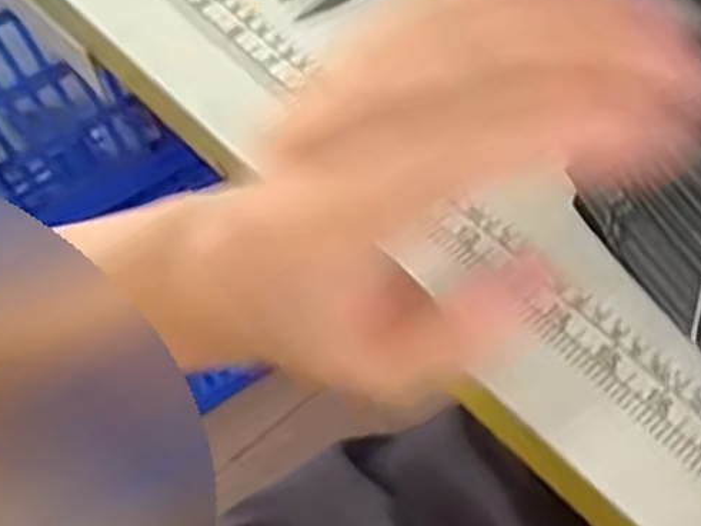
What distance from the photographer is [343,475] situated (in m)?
0.519

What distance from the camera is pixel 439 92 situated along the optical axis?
0.189 meters

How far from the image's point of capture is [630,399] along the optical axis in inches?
13.34

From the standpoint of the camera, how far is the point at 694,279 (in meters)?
0.319

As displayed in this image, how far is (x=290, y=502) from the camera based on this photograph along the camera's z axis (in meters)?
0.510

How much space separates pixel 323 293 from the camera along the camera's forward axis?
0.712ft

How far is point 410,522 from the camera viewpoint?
48.3 centimetres

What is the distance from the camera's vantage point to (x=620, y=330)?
0.353 metres

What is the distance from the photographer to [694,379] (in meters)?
0.336
